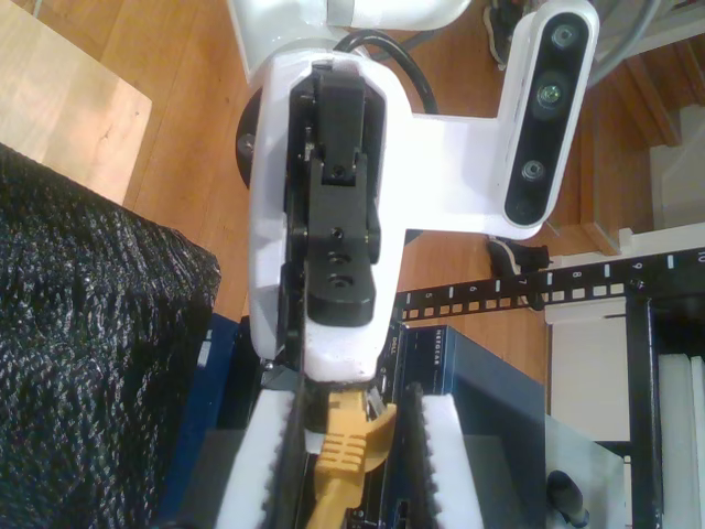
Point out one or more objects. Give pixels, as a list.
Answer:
- yellow boot (343, 452)

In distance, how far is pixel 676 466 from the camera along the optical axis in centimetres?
44.7

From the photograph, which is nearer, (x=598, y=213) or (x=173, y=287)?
(x=173, y=287)

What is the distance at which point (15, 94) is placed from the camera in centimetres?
61.6

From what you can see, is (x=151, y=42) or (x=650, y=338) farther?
(x=151, y=42)

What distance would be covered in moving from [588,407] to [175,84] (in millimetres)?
2264

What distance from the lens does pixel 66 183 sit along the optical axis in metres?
0.541

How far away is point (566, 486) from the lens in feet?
2.498

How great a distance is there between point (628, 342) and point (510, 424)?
0.681 feet

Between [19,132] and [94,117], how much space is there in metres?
0.086

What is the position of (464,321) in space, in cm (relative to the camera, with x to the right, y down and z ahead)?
(41.3, 23.4, 267.1)

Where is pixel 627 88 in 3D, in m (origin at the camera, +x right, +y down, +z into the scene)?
(1.441, -0.939, 3.655)

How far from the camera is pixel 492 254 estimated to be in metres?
3.023

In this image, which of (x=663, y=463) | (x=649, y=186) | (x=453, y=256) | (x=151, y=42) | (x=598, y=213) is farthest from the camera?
(x=649, y=186)

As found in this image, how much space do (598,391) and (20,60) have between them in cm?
288.4

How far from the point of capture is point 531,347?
10.407 feet

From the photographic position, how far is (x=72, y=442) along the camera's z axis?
0.527 metres

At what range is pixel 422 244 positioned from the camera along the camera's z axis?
8.435 ft
